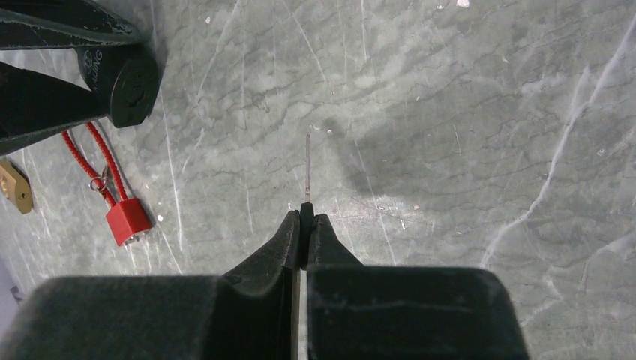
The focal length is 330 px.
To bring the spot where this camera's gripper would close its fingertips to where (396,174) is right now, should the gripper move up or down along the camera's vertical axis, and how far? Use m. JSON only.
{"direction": "up", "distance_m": 0.021}

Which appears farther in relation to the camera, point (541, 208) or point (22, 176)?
point (22, 176)

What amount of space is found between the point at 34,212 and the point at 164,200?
0.310 m

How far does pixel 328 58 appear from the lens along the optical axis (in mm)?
155

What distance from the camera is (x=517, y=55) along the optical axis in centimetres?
11.8

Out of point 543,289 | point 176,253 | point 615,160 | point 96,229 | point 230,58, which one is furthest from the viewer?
point 96,229

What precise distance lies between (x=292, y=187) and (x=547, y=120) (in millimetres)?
127

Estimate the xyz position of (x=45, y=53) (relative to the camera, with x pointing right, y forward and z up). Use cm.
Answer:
(-24.6, 28.4, 11.0)

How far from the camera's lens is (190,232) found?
26.1cm

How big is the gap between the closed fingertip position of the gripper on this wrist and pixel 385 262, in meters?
0.054

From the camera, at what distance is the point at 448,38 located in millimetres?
127

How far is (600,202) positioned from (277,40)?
0.512 feet

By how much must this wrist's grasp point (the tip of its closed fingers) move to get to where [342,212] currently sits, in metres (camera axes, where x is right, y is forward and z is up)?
(0.016, 0.030, 0.000)

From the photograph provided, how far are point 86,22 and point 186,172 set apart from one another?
0.106m

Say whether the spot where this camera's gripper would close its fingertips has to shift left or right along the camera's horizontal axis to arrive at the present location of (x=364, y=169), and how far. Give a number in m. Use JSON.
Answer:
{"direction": "right", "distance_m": 0.026}

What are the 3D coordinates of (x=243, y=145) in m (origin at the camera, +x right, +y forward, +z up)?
(-0.049, 0.200, 0.020)

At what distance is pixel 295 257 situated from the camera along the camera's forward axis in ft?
0.308

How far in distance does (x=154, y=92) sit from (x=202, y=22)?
69 millimetres

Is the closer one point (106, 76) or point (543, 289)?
point (543, 289)

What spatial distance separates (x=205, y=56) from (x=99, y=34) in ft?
0.192

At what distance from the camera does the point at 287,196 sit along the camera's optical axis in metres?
0.196

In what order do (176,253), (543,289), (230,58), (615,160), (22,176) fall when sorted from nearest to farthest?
(615,160)
(543,289)
(230,58)
(176,253)
(22,176)

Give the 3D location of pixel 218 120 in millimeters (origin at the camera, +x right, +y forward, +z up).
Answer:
(-66, 204, 37)

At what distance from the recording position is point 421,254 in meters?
0.163

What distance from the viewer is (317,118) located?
16.8 centimetres

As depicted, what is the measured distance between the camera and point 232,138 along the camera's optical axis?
20.3cm
